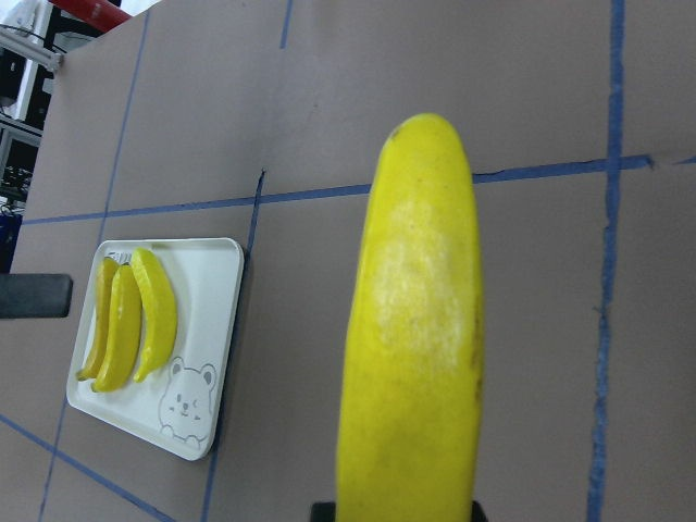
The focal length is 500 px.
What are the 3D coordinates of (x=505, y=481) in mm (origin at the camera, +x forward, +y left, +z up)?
(374, -116, -165)

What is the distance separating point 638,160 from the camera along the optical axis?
1.191ft

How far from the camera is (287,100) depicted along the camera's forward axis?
2.064 ft

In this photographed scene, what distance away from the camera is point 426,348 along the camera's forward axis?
123 mm

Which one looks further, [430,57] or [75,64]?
[75,64]

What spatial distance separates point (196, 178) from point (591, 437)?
23.25 inches

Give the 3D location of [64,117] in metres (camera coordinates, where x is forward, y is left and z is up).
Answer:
(1.108, 0.629, 0.312)

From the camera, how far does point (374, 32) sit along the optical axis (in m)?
0.557

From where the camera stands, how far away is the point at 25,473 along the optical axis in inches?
33.99

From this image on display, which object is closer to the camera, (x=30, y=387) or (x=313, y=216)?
(x=313, y=216)

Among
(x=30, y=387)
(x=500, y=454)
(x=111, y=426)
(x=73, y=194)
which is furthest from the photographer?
(x=73, y=194)

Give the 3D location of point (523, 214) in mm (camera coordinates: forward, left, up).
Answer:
(408, -141, 36)

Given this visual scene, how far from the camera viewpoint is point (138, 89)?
0.900 metres

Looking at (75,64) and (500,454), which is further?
(75,64)

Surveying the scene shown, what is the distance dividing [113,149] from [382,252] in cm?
91.2

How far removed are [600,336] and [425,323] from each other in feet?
0.923

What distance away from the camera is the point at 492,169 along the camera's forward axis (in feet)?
1.424

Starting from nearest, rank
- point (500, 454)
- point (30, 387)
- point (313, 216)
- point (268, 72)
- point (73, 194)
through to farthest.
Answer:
point (500, 454) → point (313, 216) → point (268, 72) → point (30, 387) → point (73, 194)

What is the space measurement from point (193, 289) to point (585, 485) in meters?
0.505

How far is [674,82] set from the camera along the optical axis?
358mm

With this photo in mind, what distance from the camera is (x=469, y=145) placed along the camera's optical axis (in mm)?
454

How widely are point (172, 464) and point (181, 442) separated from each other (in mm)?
32

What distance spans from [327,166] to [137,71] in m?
0.566
